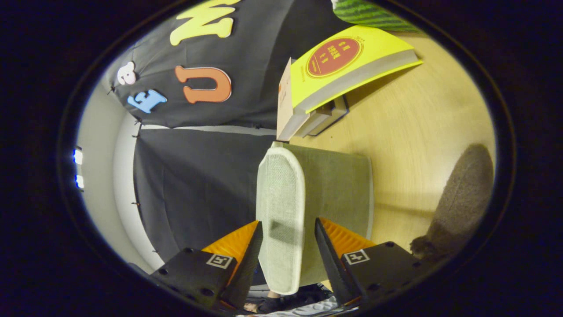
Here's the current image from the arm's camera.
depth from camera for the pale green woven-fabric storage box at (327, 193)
185 millimetres
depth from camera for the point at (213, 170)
927 millimetres
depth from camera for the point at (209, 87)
573 millimetres
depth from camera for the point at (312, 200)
175 millimetres
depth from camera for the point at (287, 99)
350 millimetres
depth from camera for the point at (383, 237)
167 millimetres
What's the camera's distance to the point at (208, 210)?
879 millimetres
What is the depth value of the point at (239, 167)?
960 millimetres
